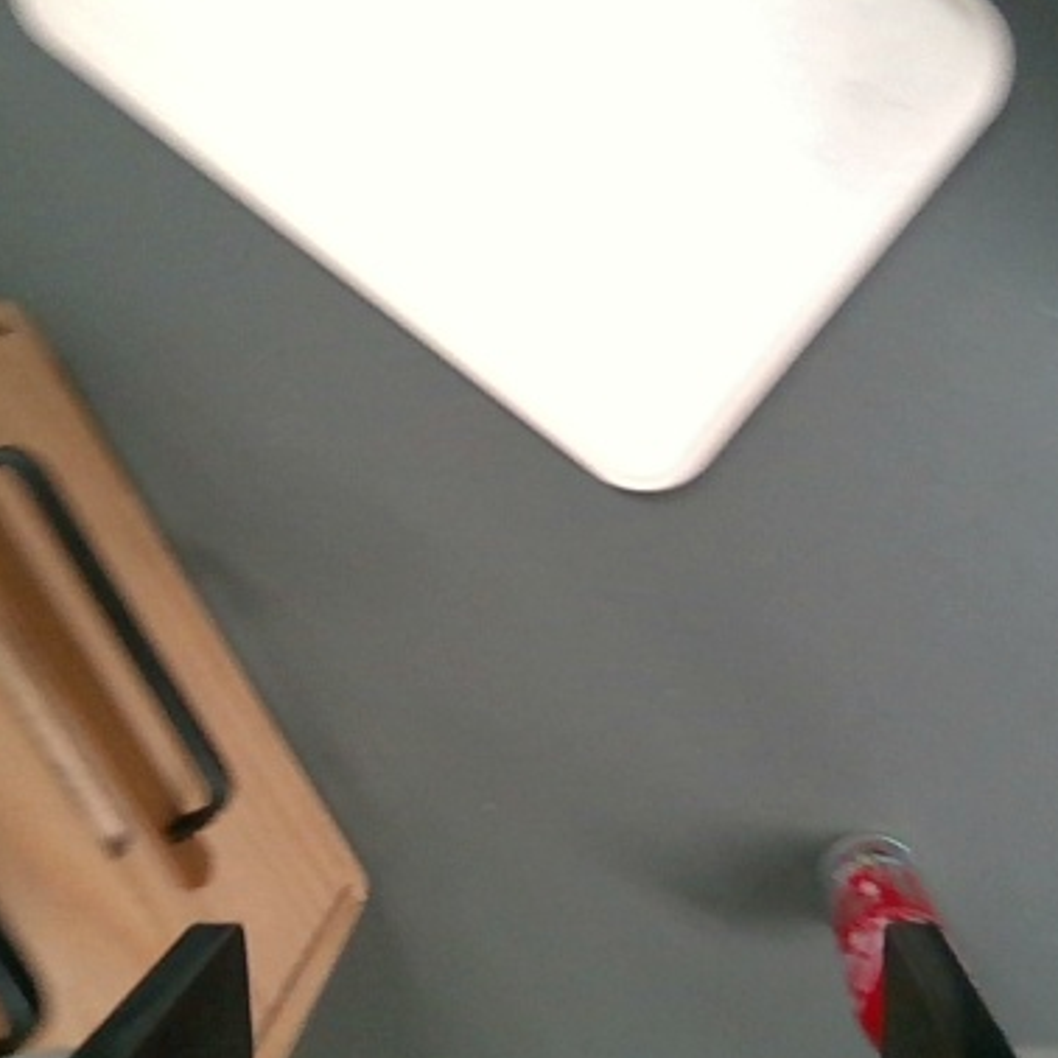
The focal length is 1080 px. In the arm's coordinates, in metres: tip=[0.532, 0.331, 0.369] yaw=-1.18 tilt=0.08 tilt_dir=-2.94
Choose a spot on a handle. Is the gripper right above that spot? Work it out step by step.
Handle: at (6, 454)
Going straight down, the gripper lands at: (615, 522)
Gap right in the image ≈ -0.223 m
Gap up in the image ≈ 0.052 m
Image right, in the arm's axes = (cos(yaw), sin(yaw)) = (cos(-1.18), sin(-1.18)) = (0.381, -0.925)
Image up, in the arm's axes = (-sin(yaw), cos(yaw)) = (0.925, 0.381)
Move = gap right · image right + gap up · image up = -0.223 · (0.381, -0.925) + 0.052 · (0.925, 0.381) = (-0.037, 0.226) m
New position = tip + move = (0.532, 0.331) + (-0.037, 0.226) = (0.495, 0.557) m
Distance to move = √((-0.037)² + 0.226²) = 0.229 m
Lined up (within 0.02 m)? 0.229 ≥ 0.02, so no
